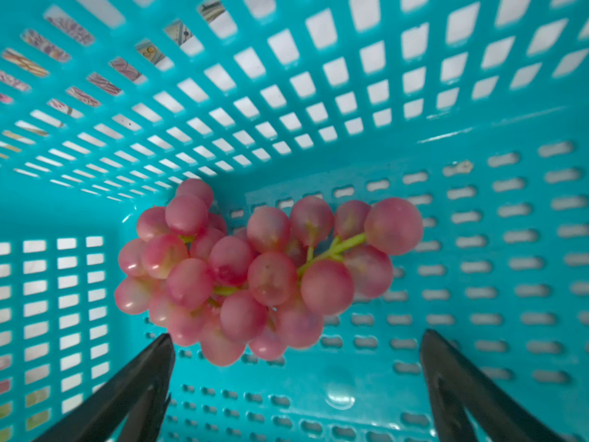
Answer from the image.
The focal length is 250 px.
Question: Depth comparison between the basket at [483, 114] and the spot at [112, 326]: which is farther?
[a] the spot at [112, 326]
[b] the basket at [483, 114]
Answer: a

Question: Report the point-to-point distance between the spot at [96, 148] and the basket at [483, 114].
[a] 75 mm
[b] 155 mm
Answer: b

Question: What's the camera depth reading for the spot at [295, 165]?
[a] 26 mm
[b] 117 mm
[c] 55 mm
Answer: b

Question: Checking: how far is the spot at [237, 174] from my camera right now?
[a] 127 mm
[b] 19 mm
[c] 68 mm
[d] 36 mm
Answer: a

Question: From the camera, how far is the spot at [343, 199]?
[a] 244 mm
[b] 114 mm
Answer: b

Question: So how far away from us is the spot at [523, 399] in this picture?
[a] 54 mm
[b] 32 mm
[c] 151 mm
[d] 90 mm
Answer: d

